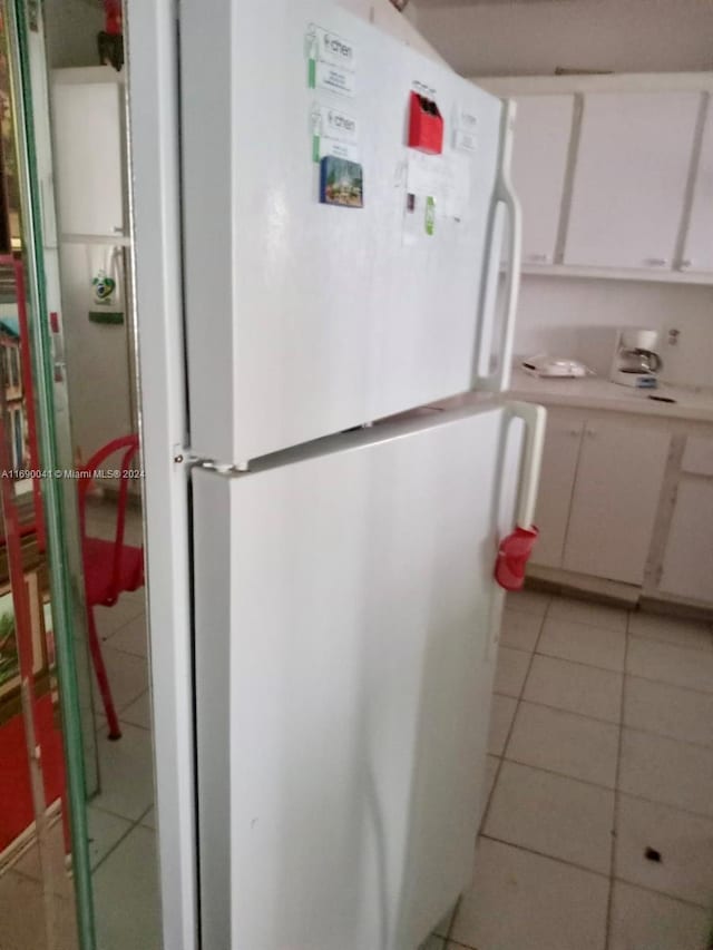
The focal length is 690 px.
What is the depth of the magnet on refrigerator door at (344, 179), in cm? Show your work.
Endpoints: (340, 158), (340, 207)
Real size: about 5.3 cm
Size in pixels = 207 - 158 = 49 px
Depth = focal length * real size / size in pixels = 690 * 5.3 / 49 = 74.6 cm
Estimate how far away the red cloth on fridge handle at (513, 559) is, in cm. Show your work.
Endpoints: (522, 527), (505, 590)
Real size: about 11.8 cm
Size in pixels = sqrt((522 - 505)^2 + (590 - 527)^2) = 65 px
Depth = focal length * real size / size in pixels = 690 * 11.8 / 65 = 125.3 cm
